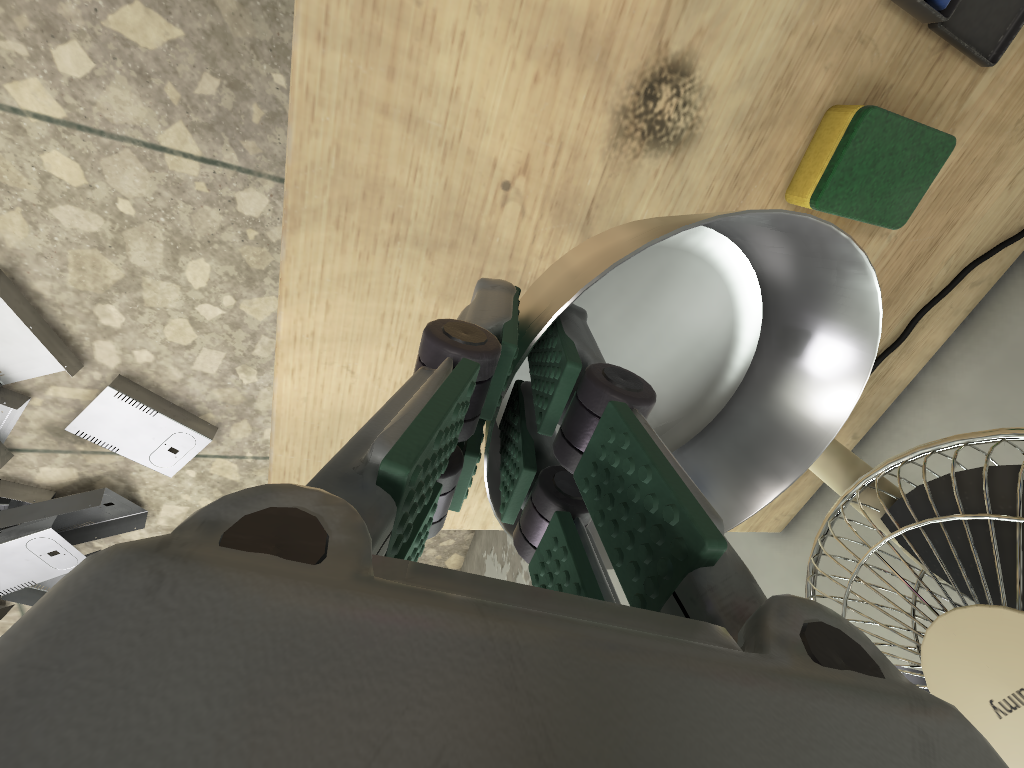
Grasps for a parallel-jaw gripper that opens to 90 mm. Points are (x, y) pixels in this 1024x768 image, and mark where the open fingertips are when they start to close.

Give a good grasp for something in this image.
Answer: [[822, 228], [893, 101]]

